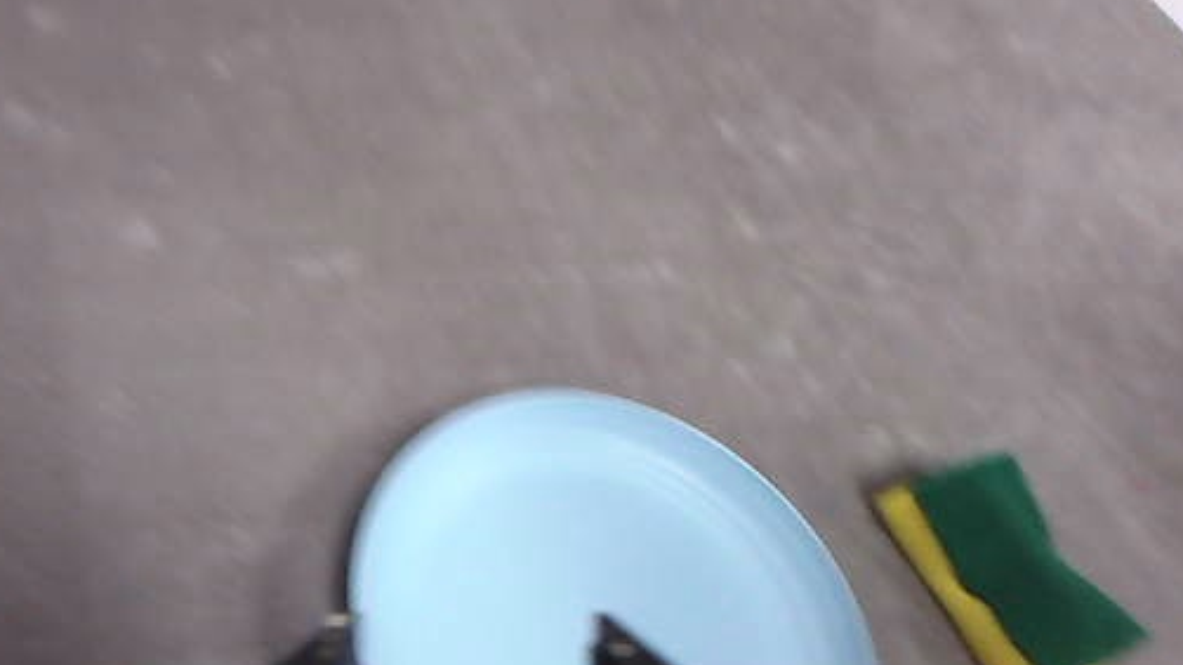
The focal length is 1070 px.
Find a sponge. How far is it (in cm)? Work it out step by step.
Location: (967, 527)
Edges: (949, 614), (1050, 537)
Apparent size = √((1050 − 949)² + (614 − 537)²) = 127 px
Physical size ≈ 5.3 cm
Depth = focal length × physical size ÷ apparent size = 1070 × 5.3 ÷ 127 = 44.7 cm
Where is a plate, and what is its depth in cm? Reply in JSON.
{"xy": [543, 510], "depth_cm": 42.6}
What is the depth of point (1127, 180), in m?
0.769
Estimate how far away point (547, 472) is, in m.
0.436
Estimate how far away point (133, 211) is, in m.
0.462
